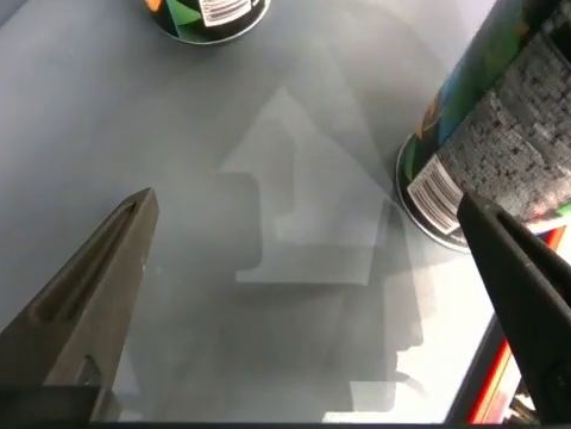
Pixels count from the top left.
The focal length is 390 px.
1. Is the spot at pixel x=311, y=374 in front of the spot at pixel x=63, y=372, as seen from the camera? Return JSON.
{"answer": false}
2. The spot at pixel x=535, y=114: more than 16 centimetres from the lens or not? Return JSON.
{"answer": false}
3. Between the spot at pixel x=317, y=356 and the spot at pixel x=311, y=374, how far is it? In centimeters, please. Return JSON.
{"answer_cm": 0.7}
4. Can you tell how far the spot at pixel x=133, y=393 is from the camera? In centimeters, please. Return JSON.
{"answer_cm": 15.8}
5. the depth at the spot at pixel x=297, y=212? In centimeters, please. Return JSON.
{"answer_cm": 18.0}
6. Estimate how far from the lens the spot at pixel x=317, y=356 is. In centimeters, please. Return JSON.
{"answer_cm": 16.0}
